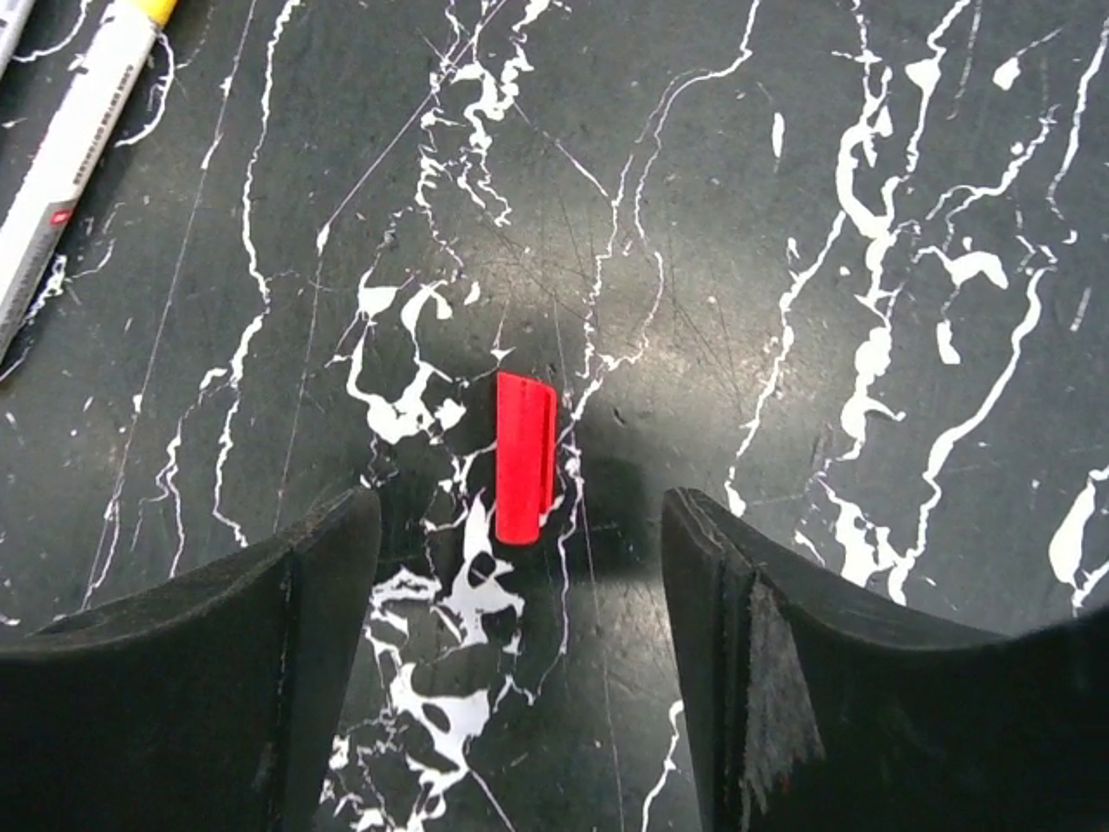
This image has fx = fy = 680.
Do you know how wide the red pen cap is?
=> 14 mm
What is the real-world size of the red pen cap at its longest?
=> 40 mm
What's the z-distance of the yellow pen at 78,130 from the camera?
=> 154 mm
Work out how far the red pen cap is from the camera's viewpoint.
=> 163 mm
